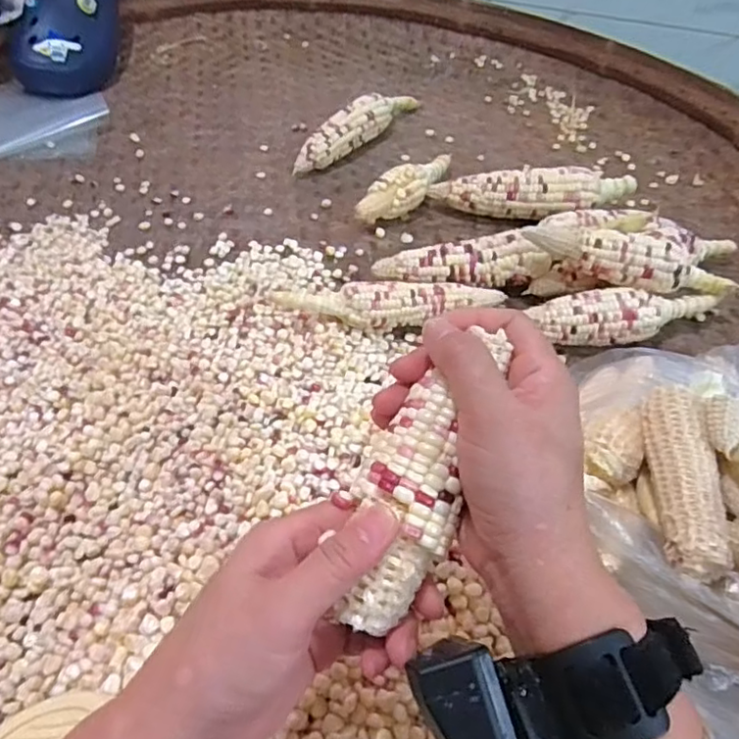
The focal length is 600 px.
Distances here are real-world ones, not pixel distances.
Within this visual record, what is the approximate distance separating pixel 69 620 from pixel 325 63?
90.5 centimetres

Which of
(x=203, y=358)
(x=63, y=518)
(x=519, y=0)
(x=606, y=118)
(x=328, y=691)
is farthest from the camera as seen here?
(x=519, y=0)

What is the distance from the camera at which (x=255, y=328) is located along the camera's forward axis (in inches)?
21.98

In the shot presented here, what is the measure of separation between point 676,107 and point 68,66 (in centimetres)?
85.2

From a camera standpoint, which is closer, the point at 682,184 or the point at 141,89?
the point at 682,184

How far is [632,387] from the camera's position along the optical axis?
1.378 feet

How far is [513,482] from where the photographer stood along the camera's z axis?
23.5 cm

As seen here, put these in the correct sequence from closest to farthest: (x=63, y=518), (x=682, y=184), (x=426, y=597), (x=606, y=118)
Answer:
(x=426, y=597) → (x=63, y=518) → (x=682, y=184) → (x=606, y=118)

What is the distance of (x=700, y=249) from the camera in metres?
0.613

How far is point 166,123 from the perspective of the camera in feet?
2.833

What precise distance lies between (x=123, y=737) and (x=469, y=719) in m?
0.127

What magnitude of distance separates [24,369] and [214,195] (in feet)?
1.029

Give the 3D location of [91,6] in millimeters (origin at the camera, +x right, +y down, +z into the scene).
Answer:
(-397, -518, 863)

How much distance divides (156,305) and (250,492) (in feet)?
0.782

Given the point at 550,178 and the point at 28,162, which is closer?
the point at 550,178

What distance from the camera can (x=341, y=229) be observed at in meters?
0.673

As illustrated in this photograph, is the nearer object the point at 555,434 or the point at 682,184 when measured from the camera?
the point at 555,434

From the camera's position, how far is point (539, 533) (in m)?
0.233

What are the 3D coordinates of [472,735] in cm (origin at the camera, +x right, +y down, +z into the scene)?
(3.9, 13.9, 22.9)

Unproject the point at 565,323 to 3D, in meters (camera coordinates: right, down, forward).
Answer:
(0.173, -0.040, 0.534)

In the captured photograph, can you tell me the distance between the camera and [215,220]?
68.2cm

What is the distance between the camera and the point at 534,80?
3.046 ft

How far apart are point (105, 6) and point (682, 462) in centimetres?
97.8
